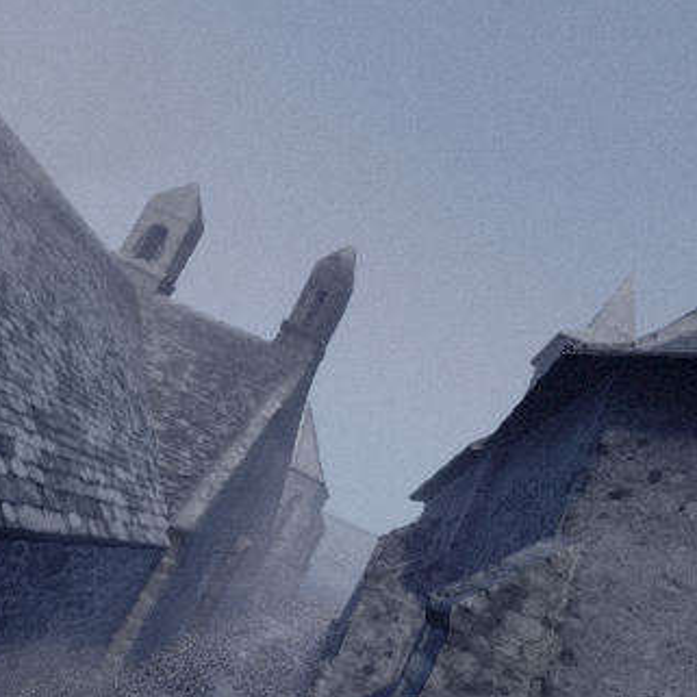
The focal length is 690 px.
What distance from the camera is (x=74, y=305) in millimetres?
14312

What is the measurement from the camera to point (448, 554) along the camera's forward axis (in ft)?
43.1

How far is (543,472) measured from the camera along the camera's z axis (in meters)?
9.57

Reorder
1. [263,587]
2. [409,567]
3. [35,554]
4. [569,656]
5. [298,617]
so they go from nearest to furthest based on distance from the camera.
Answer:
[569,656] → [35,554] → [409,567] → [298,617] → [263,587]

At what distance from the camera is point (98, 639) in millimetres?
12715

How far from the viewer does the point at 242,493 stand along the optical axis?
61.5 feet

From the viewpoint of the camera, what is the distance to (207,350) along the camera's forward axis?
2084cm

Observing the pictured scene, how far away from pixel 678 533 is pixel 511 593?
68.5 inches

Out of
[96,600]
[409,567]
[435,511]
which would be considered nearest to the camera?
[96,600]

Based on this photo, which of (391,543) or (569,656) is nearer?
(569,656)

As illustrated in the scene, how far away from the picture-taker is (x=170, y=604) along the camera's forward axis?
15.4m

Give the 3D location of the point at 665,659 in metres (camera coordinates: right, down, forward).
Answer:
(2.89, 2.84, 5.99)

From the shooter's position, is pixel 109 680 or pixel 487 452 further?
pixel 487 452

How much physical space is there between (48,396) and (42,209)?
249 inches

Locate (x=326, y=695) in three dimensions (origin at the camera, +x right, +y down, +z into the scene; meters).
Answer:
(-0.38, 6.46, 12.47)

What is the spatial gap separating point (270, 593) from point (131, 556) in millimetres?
31290

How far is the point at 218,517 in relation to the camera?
16538 millimetres

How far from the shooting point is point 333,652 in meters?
16.6

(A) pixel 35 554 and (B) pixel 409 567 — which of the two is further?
(B) pixel 409 567

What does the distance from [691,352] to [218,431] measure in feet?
43.0

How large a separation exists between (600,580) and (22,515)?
641 centimetres

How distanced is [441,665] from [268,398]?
44.3 feet

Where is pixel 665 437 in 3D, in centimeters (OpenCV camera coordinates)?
(339, 97, 716)
